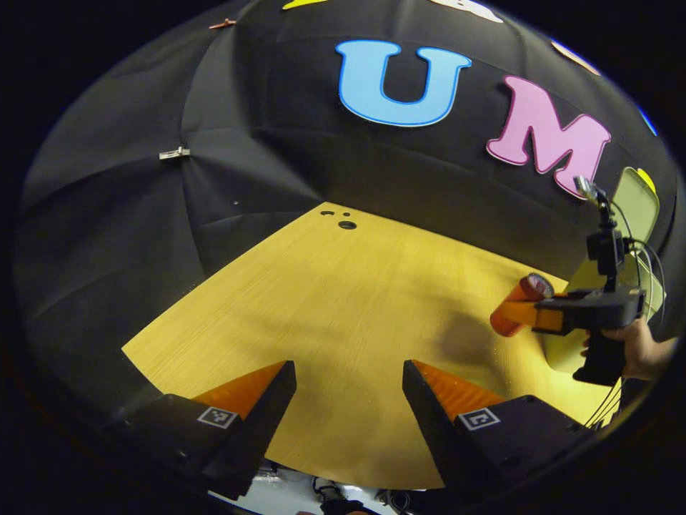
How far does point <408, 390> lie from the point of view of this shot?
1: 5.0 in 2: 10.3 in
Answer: 1
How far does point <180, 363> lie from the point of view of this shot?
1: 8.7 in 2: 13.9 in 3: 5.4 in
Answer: 1
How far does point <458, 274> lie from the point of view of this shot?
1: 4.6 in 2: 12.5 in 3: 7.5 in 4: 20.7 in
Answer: 4
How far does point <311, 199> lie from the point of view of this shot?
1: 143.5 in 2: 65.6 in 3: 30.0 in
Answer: 3
